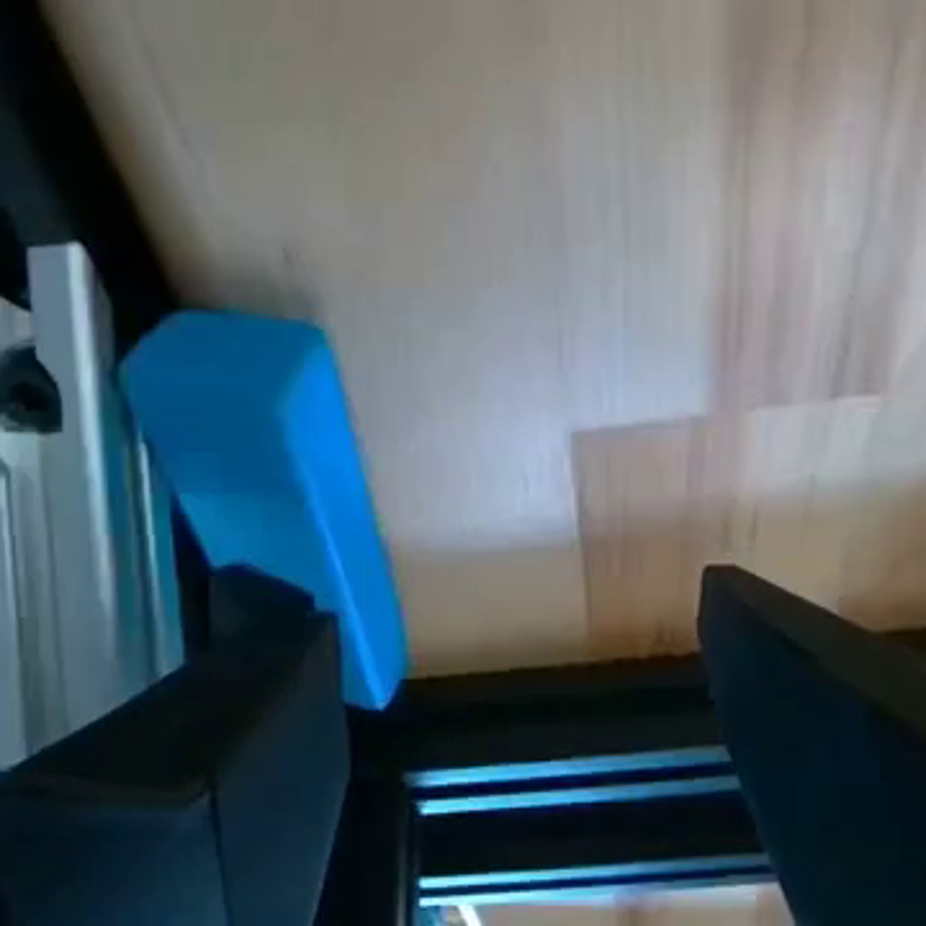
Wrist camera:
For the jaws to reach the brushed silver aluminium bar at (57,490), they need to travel 6.0 centimeters left, 1.8 centimeters up and 0.3 centimeters back.
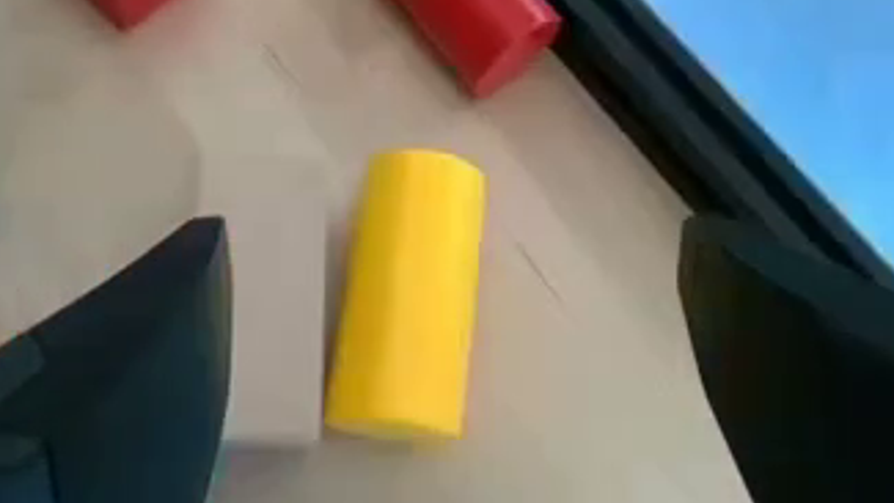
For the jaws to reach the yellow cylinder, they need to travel 0.4 centimeters left, 4.6 centimeters down and 7.1 centimeters forward.
